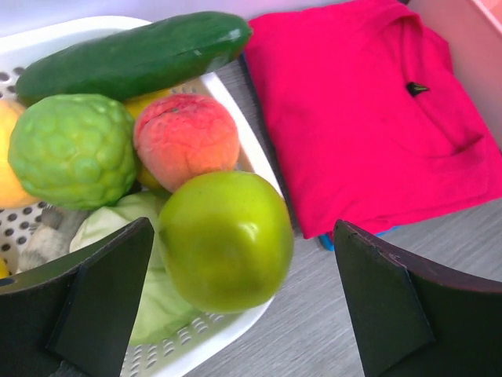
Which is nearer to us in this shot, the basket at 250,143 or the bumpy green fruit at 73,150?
the bumpy green fruit
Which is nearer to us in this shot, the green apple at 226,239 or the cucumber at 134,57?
the green apple
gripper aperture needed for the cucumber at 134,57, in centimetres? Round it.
Maybe 4 cm.
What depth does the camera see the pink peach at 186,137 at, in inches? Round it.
It's 7 in away.
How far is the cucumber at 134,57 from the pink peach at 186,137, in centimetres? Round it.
Best guess: 6 cm.
